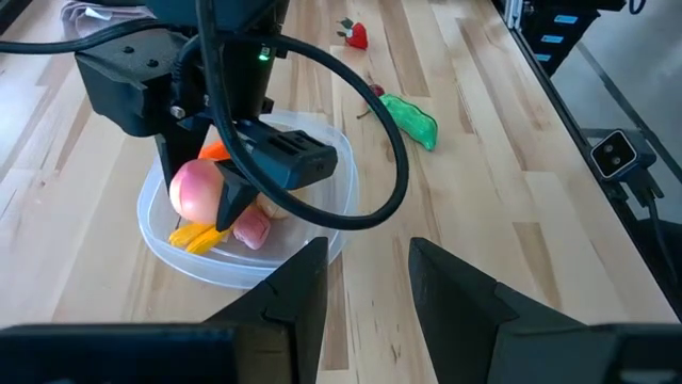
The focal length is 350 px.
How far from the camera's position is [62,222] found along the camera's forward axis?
30.1 cm

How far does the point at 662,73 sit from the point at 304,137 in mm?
2722

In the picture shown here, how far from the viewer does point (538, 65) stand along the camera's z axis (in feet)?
1.794

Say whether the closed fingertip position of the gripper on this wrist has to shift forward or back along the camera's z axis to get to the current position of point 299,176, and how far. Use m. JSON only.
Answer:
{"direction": "forward", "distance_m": 0.078}

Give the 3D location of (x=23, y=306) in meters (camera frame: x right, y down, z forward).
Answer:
(-0.242, 0.084, 0.259)

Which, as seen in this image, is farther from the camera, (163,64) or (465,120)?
(465,120)

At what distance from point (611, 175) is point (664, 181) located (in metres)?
0.057

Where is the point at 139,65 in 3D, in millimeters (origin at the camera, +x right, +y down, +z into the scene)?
(-105, -67, 175)

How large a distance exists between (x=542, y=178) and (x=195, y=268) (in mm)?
388

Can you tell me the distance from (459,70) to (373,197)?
28.5 cm

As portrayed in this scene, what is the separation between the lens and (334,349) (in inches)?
10.65

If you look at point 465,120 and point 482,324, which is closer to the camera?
point 482,324

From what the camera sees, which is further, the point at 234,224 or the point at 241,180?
the point at 234,224

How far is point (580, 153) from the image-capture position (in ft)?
1.452

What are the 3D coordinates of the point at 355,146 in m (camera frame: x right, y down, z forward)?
(0.013, -0.057, 0.399)

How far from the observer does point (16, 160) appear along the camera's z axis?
329mm

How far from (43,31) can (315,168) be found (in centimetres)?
48.4

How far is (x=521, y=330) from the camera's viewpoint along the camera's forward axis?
55mm

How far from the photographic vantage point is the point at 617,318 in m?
0.315

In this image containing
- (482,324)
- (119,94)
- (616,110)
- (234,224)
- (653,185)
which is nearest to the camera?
(482,324)

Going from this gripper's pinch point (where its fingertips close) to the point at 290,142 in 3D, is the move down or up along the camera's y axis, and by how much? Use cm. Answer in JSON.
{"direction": "up", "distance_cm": 5.0}

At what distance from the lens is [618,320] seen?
1.031 ft

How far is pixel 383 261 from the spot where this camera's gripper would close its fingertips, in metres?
0.216

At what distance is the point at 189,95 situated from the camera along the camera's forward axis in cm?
18.4

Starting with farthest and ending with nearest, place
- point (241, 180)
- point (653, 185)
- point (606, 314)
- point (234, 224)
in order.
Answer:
point (653, 185) > point (606, 314) > point (234, 224) > point (241, 180)

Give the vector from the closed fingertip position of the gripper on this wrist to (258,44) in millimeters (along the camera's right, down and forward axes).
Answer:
(-54, -97, 67)

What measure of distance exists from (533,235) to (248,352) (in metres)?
0.383
